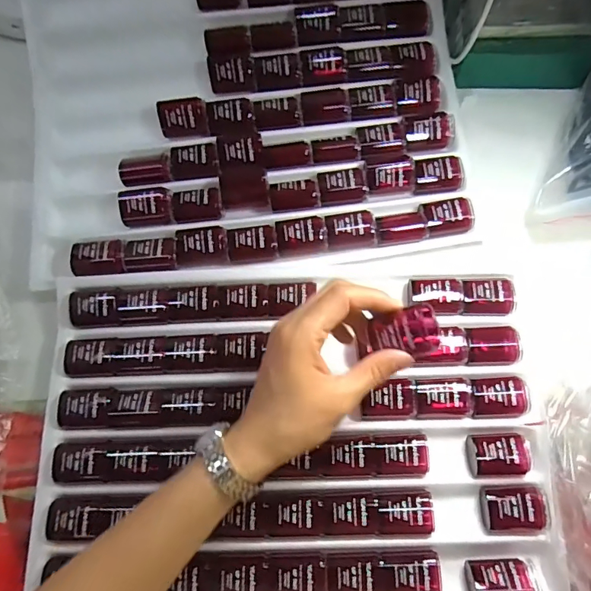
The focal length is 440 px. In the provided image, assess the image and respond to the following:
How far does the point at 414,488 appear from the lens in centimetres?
31.9

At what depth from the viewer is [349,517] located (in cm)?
30.8

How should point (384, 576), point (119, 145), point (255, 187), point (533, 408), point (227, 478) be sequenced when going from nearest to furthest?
point (227, 478)
point (384, 576)
point (533, 408)
point (255, 187)
point (119, 145)

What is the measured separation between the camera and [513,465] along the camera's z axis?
31.2 cm

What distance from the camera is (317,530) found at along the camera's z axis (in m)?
0.31

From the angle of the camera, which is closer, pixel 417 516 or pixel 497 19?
pixel 417 516

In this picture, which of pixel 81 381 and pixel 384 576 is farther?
pixel 81 381

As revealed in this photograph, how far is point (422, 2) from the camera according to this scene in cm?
45.0

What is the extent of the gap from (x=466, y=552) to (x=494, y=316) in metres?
0.19

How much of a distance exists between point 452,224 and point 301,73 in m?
0.20

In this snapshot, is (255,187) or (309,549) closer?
(309,549)

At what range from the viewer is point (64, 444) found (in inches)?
13.71

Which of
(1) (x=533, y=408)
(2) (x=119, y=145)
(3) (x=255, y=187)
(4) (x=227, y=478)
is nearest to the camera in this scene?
(4) (x=227, y=478)

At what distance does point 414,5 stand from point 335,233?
244mm

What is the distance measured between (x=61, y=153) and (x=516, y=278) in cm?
42.1

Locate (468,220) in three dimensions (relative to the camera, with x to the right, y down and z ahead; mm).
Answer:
(149, -63, 382)

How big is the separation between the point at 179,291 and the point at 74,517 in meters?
0.19

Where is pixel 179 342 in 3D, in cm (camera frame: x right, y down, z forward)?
(-9.2, 3.9, 36.0)

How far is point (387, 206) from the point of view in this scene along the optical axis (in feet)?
1.29

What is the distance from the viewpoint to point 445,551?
12.49 inches

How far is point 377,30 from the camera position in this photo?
44.9 cm

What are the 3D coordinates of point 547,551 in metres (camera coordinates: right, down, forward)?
(0.187, 0.190, 0.302)

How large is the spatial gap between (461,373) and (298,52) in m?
0.33
